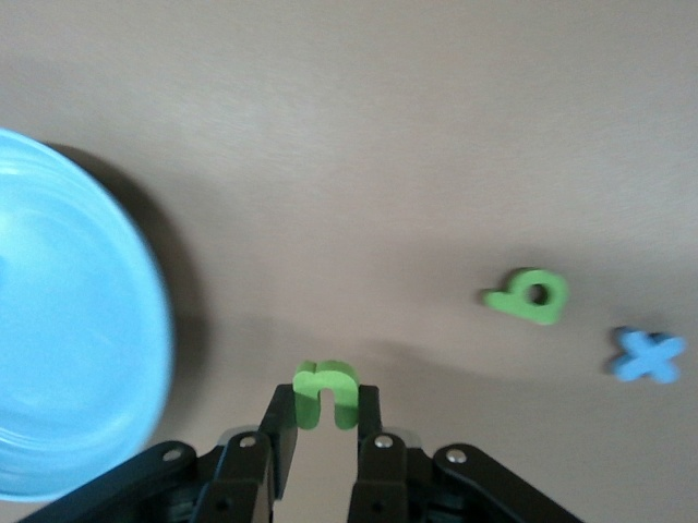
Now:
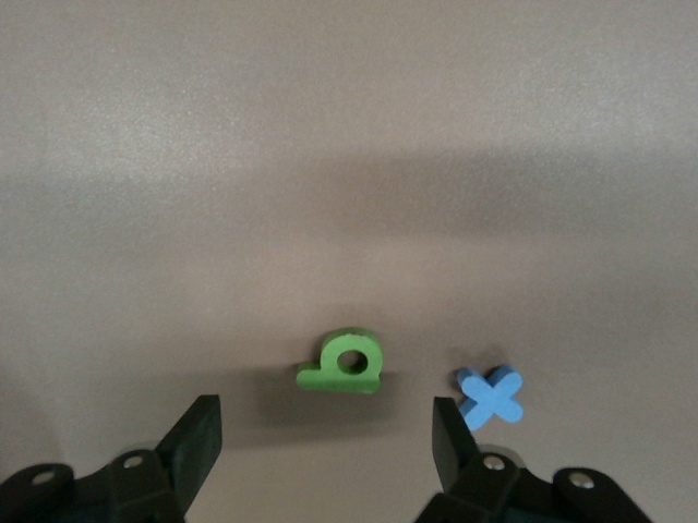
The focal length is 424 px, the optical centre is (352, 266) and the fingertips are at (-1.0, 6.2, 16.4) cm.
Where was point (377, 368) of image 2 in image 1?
[557, 306]
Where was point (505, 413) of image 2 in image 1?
[661, 372]
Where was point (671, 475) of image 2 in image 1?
out of view
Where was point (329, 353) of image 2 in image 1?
[519, 283]
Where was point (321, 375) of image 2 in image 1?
[509, 299]
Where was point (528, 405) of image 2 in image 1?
[686, 371]
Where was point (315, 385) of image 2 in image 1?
[502, 306]
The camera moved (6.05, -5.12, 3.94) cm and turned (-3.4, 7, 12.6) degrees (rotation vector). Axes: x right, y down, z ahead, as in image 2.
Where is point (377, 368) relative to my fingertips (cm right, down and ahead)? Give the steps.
In image 1: (557, 306)
Lens distortion: small
With the camera's turn undone = (557, 306) rotated by (3.4, -7, -12.6) degrees = (497, 242)
Disparity in y = 242 - 368 = -126 px
Pixels from centre = 242 - 266 = -24 px
Depth = (focal length × move down - pixels from centre × move ahead) / disparity = (424 × (-5.12) - (-24) × 3.94) / (-126) = (-2170.88 - (-94.56)) / (-126) = -2076.32 / (-126) = 16.5 cm
Right of the camera = (x - centre x) × depth / focal length = (377 - 352) × 16.5 / 424 = 1.0 cm
Down from the camera = (y - centre y) × depth / focal length = (368 - 266) × 16.5 / 424 = 4.0 cm
From the fingertips = (right, down, depth) - fingertips = (1.0, 4.0, 16.5) - (-1.0, 6.2, 16.4) = (2.0, -2.2, 0.1) cm
Between the fingers? no
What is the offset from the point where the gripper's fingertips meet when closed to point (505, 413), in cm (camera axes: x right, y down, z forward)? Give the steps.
In image 1: (661, 372)
Lens distortion: small
With the camera's turn undone = (661, 372) rotated by (3.4, -7, -12.6) degrees = (597, 280)
Disparity in y = 280 - 413 = -133 px
Pixels from centre = 280 - 266 = 14 px
Depth = (focal length × move down - pixels from centre × move ahead) / disparity = (424 × (-5.12) - 14 × 3.94) / (-133) = (-2170.88 - 55.16) / (-133) = -2226.04 / (-133) = 16.7 cm
Right of the camera = (x - centre x) × depth / focal length = (505 - 352) × 16.7 / 424 = 6.0 cm
Down from the camera = (y - centre y) × depth / focal length = (413 - 266) × 16.7 / 424 = 5.8 cm
From the fingertips = (right, down, depth) - fingertips = (6.0, 5.8, 16.7) - (-1.0, 6.2, 16.4) = (7.0, -0.4, 0.3) cm
Between the fingers? no
